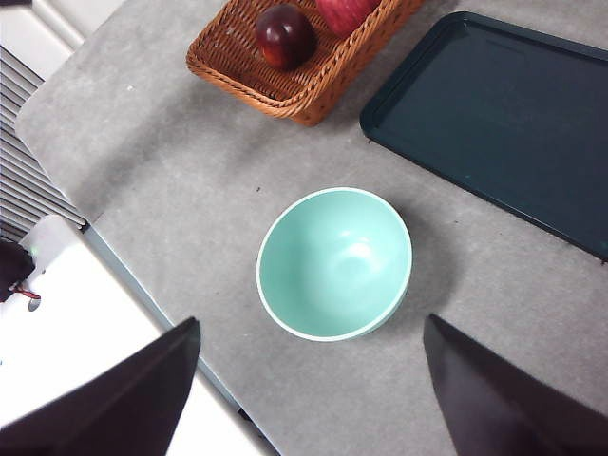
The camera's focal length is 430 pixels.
Work out how far the gripper fingertips are from the teal bowl at (335,262). Report lengths in centimetres. Just the number. 24.8
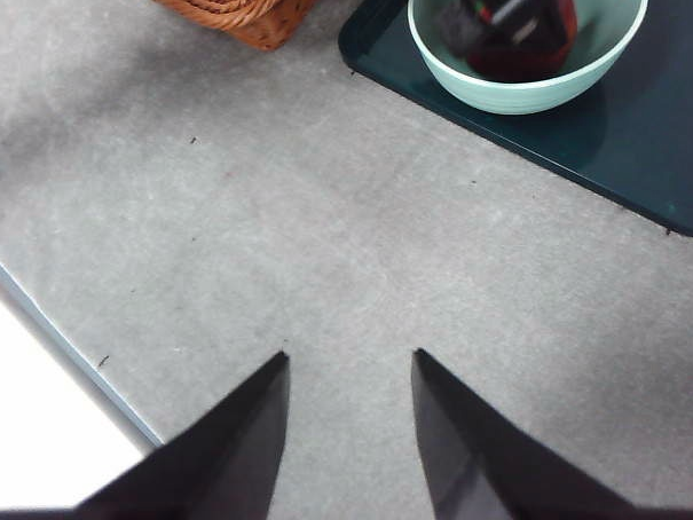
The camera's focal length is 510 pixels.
Work out how far the gripper fingertips are from the plum at (529,64). Report lengths in centimetres. Just the number. 23.0
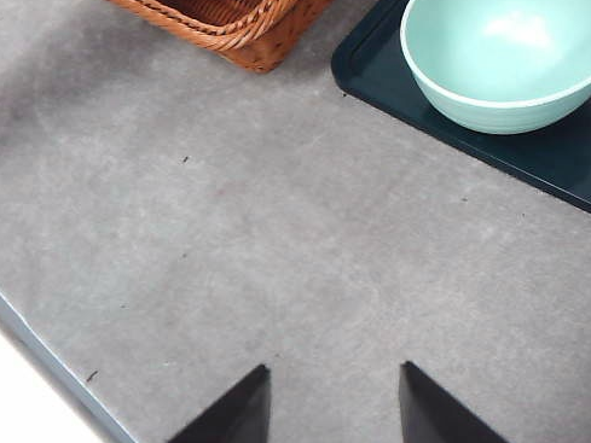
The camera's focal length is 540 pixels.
Work out how far the gripper fingertips are from the bowl at (516,41). Report lengths in centimetres. Just the number. 30.9
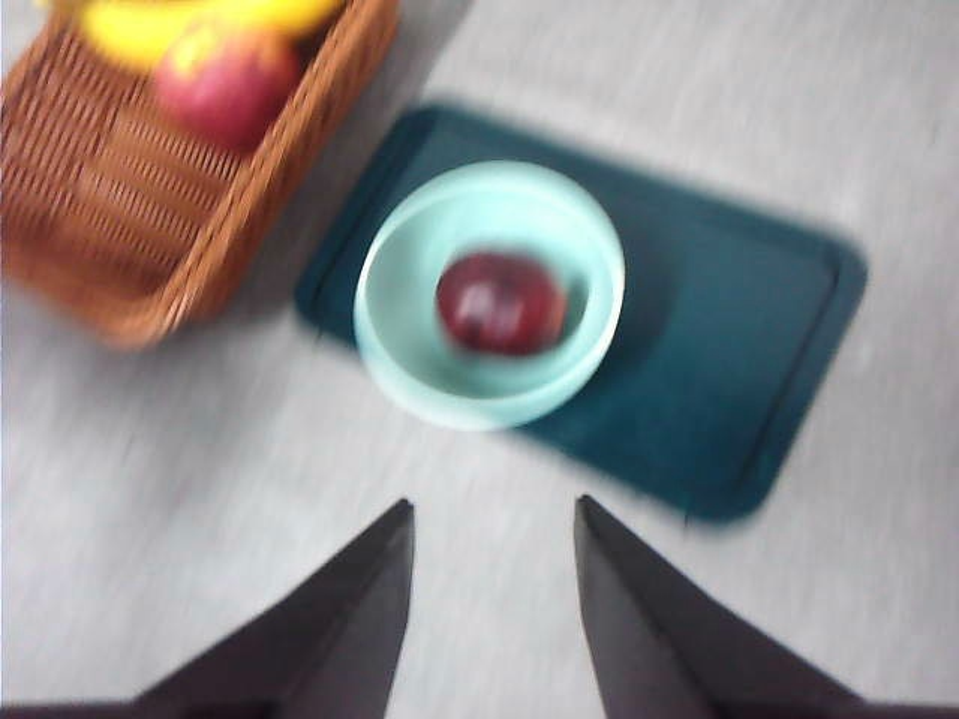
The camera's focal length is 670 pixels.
Work out how far the gripper fingertips are from the plum. Report lengths in centimetres. Just the number. 18.0
